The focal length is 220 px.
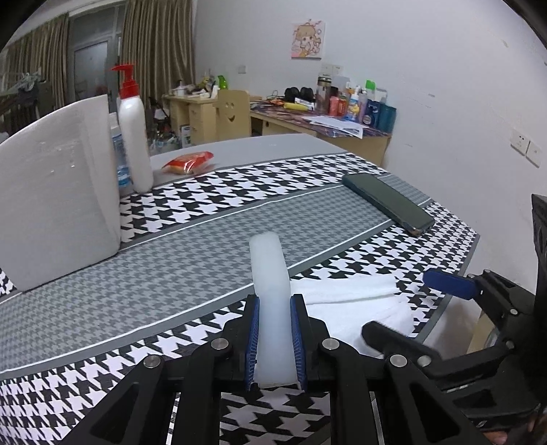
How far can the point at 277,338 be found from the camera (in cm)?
10.5

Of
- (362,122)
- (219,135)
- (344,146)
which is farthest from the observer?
(219,135)

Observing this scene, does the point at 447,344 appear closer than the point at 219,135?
Yes

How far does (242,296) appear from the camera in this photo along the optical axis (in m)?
0.17

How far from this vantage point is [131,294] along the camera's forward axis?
0.16 meters

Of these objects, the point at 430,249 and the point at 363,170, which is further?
the point at 363,170

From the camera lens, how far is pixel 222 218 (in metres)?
0.26

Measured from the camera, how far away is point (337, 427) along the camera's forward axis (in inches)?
1.51

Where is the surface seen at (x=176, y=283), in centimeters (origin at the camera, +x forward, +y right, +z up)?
(17.6, -8.4, -5.2)

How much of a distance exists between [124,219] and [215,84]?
2.73 meters

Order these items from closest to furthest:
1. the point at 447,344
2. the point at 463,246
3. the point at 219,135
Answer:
the point at 447,344 → the point at 463,246 → the point at 219,135

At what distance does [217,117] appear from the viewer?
1.28 m

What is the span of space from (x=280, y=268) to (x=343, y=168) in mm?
347

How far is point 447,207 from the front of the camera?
840 mm

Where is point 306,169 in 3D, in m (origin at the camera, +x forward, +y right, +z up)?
(0.399, 0.061, 0.098)

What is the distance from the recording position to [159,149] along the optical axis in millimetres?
2127

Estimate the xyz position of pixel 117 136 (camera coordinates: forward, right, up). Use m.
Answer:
(0.274, -0.247, 0.144)

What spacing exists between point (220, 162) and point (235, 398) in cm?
36.5

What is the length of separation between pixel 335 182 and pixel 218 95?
1108 millimetres

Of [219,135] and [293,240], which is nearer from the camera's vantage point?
[293,240]

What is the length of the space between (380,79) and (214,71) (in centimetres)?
223.4

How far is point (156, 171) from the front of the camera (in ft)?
1.17

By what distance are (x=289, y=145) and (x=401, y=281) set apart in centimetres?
40.5
